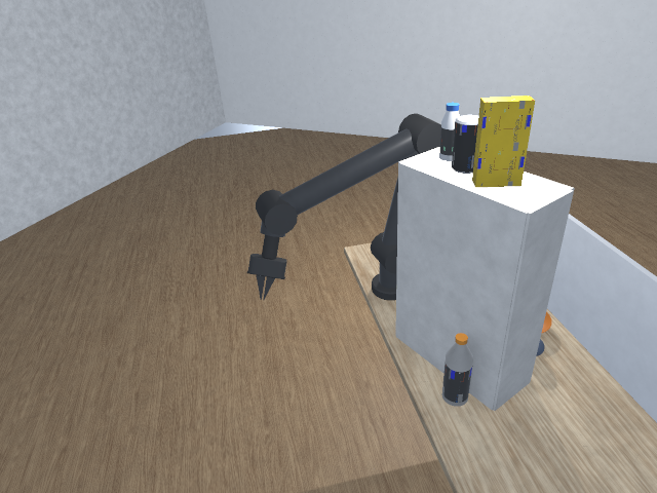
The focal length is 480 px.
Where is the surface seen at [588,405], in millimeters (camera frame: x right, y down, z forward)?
(680, 415, 1263)

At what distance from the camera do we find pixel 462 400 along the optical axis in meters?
1.274

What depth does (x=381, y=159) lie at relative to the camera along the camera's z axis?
1.440 m

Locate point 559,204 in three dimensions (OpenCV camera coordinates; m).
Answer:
(0.487, -0.087, 1.016)

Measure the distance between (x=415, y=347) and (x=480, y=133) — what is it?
0.707 metres

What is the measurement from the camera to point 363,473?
190.6cm

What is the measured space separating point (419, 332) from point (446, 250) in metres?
0.328

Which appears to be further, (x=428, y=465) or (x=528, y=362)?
(x=428, y=465)

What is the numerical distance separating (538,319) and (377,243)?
601 millimetres

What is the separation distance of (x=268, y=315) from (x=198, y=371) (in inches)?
20.11

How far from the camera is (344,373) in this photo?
7.738 ft

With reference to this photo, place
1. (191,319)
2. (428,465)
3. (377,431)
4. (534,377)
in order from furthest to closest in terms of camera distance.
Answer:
1. (191,319)
2. (377,431)
3. (428,465)
4. (534,377)

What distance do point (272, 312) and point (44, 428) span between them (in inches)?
47.92

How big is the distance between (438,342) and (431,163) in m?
0.500

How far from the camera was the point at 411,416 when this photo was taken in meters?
2.122

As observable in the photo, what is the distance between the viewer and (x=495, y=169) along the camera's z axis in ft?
3.429

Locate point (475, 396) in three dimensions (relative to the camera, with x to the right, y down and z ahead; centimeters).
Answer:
(39.7, 40.6, 130.3)

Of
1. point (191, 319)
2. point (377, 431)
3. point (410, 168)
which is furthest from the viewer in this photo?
point (191, 319)

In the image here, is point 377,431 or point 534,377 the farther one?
point 377,431

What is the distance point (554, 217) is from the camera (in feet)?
3.363

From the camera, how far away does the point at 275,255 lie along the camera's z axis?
59.23 inches

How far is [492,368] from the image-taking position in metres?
1.207
